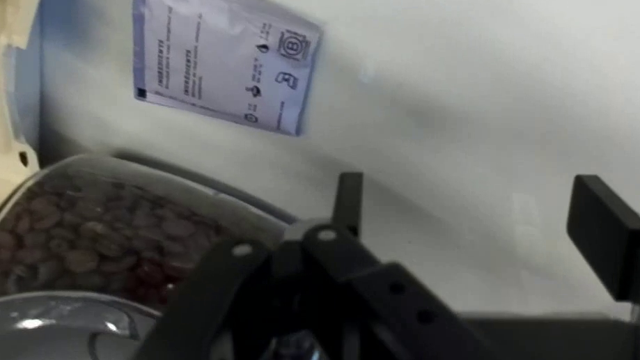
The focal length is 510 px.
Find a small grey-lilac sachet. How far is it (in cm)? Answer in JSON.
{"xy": [221, 51], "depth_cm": 21.6}
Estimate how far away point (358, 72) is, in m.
0.217
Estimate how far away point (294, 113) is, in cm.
23.2
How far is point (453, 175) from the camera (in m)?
0.241
